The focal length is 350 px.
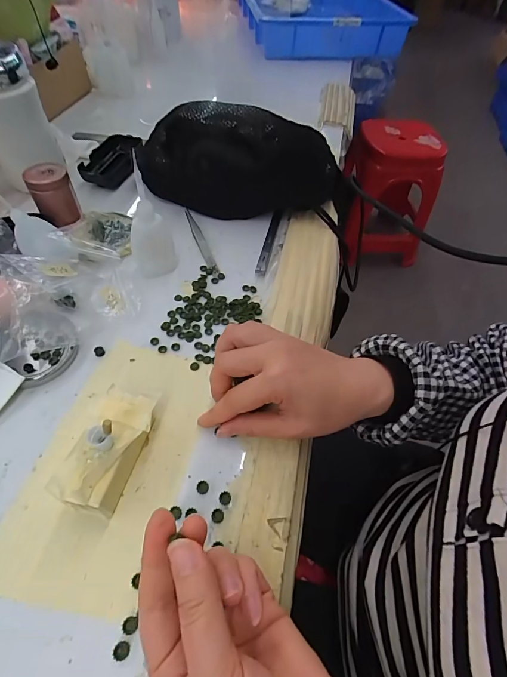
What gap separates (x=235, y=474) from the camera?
26.9 cm

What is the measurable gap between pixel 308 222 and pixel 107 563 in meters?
0.40

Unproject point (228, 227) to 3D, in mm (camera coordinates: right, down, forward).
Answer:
(-32, -142, 450)

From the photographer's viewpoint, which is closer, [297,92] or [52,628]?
[52,628]

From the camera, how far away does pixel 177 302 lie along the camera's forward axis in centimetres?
36.8

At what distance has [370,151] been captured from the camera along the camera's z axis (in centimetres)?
127.8

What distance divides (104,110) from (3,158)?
28.7cm

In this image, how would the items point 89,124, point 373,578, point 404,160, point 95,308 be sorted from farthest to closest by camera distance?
point 404,160 → point 89,124 → point 95,308 → point 373,578

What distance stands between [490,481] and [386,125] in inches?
61.32

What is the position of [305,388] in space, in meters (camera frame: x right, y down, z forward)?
(0.036, 0.035, 0.242)

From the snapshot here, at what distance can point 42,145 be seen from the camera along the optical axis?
44.8cm

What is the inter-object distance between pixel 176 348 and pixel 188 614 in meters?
0.22

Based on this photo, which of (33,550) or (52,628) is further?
(33,550)

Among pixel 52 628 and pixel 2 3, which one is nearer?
pixel 52 628

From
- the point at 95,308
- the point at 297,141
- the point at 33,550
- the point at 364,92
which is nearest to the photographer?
the point at 33,550

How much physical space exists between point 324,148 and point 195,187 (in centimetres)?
16.4

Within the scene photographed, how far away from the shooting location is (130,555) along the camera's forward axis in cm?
23.4

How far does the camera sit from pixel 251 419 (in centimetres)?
26.8

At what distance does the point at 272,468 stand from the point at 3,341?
258 mm

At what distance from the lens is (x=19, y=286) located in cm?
30.5

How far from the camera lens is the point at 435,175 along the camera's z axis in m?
1.32

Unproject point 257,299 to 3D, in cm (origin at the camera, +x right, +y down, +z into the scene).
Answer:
(0.4, -4.1, 37.7)

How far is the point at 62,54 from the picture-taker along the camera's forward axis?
23.25 inches
